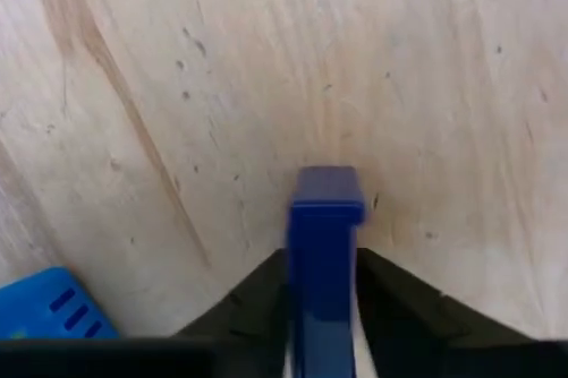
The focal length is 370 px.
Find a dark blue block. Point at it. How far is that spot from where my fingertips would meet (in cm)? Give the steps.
Where the fingertips would meet: pixel (321, 263), depth ≈ 10.9 cm
Dark blue block: pixel (325, 255), depth ≈ 7.6 cm
Forward = object depth - fingertip depth = 7.6 - 10.9 = -3.3 cm
Right of the fingertips ≈ -0.2 cm
Down from the fingertips ≈ -0.7 cm
Straight-line distance = √(forward² + right² + down²) = √((-3.3)² + (-0.2)² + (-0.7)²) = 3.4 cm
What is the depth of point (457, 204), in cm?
10.3
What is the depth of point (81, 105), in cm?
10.7
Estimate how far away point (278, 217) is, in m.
0.110
